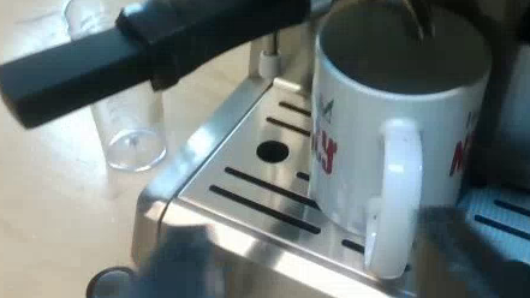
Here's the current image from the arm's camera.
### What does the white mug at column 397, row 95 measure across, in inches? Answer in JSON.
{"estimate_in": 2.8}

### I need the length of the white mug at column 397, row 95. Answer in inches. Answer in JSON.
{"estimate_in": 4.4}

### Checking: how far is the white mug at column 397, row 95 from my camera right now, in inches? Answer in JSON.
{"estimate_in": 12.1}

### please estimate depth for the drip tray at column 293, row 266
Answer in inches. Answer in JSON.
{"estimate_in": 14.0}

